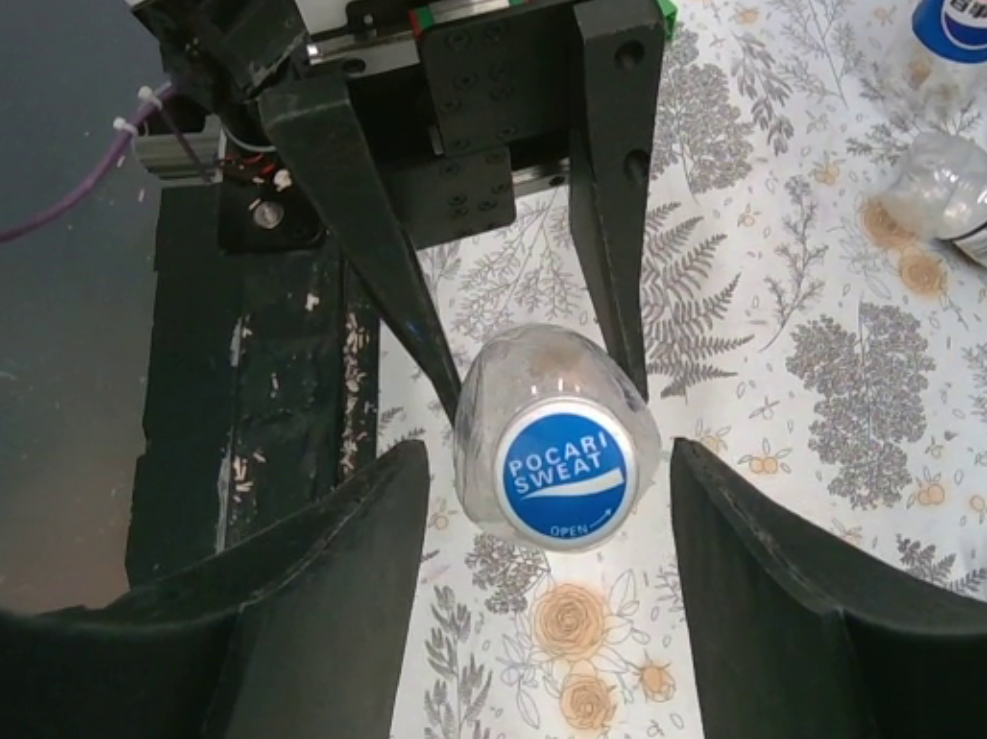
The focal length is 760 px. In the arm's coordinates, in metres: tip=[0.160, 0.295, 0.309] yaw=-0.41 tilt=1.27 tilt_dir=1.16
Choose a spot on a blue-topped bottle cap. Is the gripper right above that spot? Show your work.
Blue-topped bottle cap: pixel (565, 457)
Spot straight below the gripper: (548, 456)
Offset right in the image ≈ 0.003 m
Offset up in the image ≈ 0.000 m
Image right, in the arm's axes = (cos(yaw), sin(yaw)) = (cos(-0.41), sin(-0.41)) = (0.917, -0.399)
Image up, in the arm's axes = (-sin(yaw), cos(yaw)) = (0.399, 0.917)
Move = offset right × image right + offset up × image up = 0.003 × (0.917, -0.399) + 0.000 × (0.399, 0.917) = (0.003, -0.001) m
New position = tip + move = (0.160, 0.295) + (0.003, -0.001) = (0.163, 0.294) m
Length of the move = √(0.003² + (-0.001)²) = 0.003 m
Lined up (within 0.02 m)? 0.003 < 0.02, so yes
